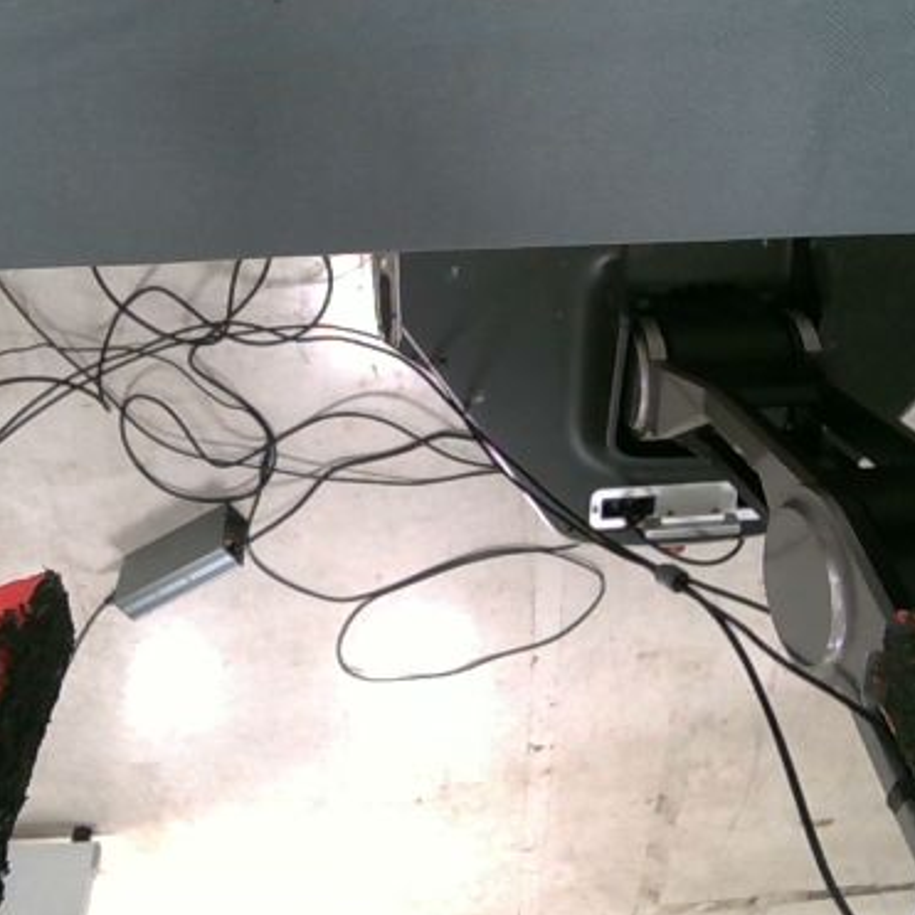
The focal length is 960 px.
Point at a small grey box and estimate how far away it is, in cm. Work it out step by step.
Pixel: (205, 546)
Endpoints: (115, 593), (245, 527)
Size in the image = sqrt((245 - 115)^2 + (593 - 527)^2) = 146 px
Real size ≈ 21.4 cm
Depth = focal length * real size / size in the image = 960 * 21.4 / 146 = 140.7 cm
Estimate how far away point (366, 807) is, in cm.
184.7
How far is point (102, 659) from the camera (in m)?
1.58
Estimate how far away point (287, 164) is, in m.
0.24
